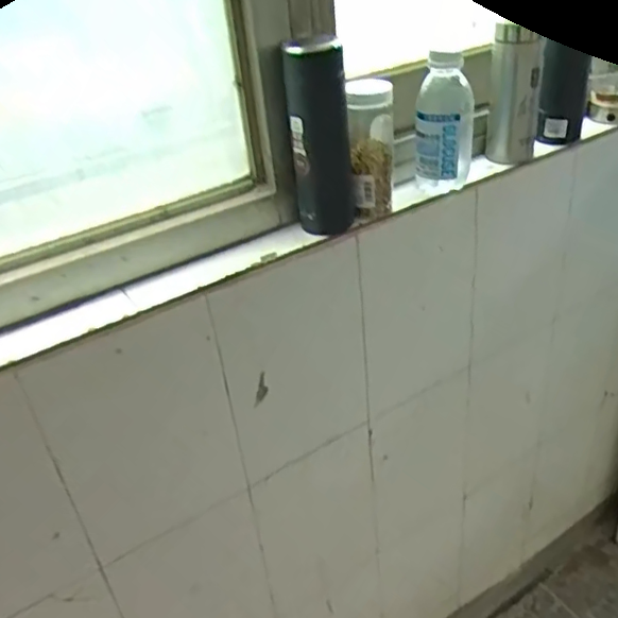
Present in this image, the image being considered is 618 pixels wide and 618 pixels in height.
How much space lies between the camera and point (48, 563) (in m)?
0.714

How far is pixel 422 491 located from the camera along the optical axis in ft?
3.573

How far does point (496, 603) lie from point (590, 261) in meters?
0.874

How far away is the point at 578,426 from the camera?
133.5cm

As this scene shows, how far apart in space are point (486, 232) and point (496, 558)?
33.77 inches

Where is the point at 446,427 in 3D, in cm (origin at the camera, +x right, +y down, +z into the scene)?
(23.2, 20.0, 106.1)

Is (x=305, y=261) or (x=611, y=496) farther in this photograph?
(x=611, y=496)

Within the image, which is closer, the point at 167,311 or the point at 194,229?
the point at 167,311

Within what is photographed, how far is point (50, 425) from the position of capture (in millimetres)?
644

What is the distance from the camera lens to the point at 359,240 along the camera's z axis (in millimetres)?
772

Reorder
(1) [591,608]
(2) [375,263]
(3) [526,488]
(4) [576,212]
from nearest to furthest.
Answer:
(2) [375,263] → (4) [576,212] → (3) [526,488] → (1) [591,608]

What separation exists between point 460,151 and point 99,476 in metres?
0.581

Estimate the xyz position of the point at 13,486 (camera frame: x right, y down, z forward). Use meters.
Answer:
(-0.310, 0.186, 0.657)

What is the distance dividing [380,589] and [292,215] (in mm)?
745

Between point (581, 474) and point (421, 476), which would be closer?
point (421, 476)

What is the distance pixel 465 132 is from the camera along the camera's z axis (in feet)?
2.551

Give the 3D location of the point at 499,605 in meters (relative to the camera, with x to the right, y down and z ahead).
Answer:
(0.454, 0.706, 1.494)

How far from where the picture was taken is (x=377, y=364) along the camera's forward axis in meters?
0.884

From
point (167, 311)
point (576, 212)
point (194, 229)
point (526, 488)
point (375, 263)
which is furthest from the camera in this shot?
point (526, 488)

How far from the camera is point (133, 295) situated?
0.687 metres

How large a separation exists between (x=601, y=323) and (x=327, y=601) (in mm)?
726

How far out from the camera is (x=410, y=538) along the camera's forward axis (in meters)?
1.134

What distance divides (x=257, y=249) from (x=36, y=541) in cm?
41.2
